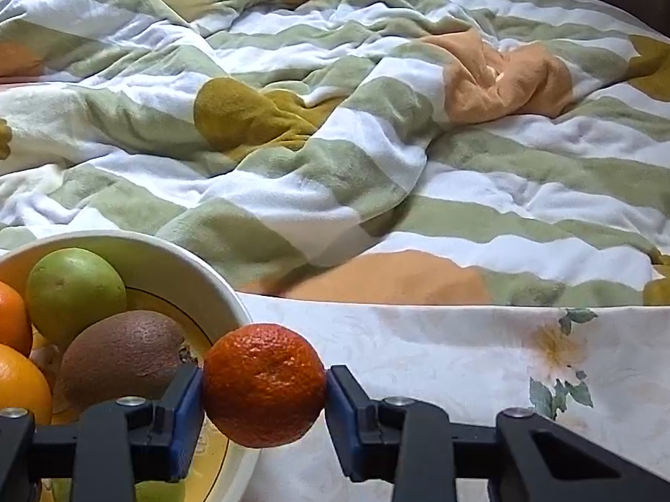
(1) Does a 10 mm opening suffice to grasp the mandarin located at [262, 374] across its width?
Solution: no
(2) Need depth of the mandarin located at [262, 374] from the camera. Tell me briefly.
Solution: Roughly 124 mm.
